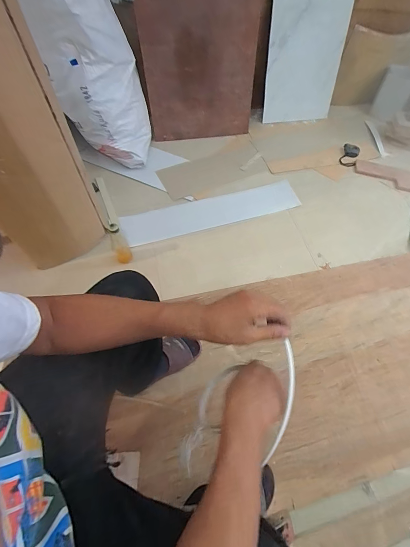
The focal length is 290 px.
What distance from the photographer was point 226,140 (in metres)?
1.43

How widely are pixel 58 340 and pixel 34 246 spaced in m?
0.67

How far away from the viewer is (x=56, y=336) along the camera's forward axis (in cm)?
40.8

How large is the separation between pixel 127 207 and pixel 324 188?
919 mm

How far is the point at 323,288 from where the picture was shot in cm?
100.6

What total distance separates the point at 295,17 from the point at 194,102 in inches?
23.54

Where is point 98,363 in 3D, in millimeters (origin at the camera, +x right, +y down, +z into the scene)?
(-161, 135, 480)

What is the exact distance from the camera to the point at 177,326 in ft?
1.38

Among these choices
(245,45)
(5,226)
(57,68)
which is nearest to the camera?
(5,226)

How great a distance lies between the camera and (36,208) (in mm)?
829

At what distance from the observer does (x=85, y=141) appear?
1246mm

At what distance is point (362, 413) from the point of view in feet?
2.74

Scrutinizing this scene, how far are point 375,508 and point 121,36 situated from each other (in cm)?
165.3

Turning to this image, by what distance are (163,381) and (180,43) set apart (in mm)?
1255

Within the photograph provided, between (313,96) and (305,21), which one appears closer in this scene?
(305,21)

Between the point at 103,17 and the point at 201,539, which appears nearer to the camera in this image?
the point at 201,539

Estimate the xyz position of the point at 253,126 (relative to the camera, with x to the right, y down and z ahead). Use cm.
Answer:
(27.4, -82.3, 149.6)

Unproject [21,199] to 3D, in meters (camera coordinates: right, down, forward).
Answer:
(-0.479, -0.203, 0.795)

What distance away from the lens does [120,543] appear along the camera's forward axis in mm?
394

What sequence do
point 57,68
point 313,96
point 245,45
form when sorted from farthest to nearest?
point 313,96
point 245,45
point 57,68

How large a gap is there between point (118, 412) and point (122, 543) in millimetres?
449

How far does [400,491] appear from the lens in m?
0.75

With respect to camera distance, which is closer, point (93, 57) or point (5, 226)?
point (5, 226)
